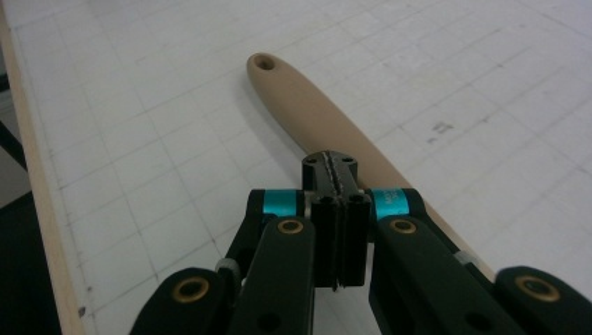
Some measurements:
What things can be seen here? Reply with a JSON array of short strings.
["robot gripper", "tan handle with a hole at its end", "white surface with grid lines"]
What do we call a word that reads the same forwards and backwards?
A word that reads the same in both directions is called a palindrome.
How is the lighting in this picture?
Rather dim and uneven
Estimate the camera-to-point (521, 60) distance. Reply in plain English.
Around 16.0 cm.
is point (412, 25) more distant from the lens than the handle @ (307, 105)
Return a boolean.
True
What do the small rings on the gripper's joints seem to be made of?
Brass-colored metal
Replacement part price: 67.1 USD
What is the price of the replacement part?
67.1 USD
